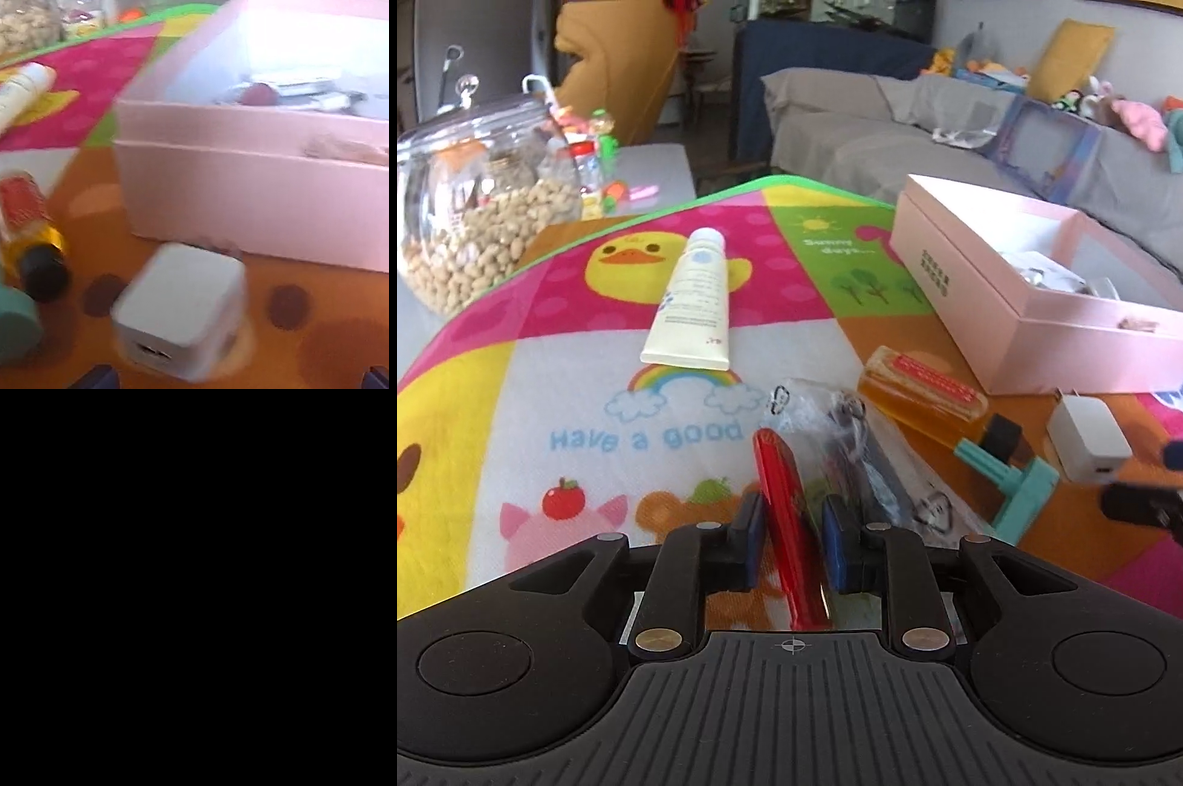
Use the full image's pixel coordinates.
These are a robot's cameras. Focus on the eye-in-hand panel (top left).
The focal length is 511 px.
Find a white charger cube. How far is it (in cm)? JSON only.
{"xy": [179, 321], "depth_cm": 16.6}
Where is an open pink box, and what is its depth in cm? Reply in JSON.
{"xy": [369, 196], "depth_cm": 18.3}
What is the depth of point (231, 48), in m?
0.310
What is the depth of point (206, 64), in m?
0.276
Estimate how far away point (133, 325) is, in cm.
16.5
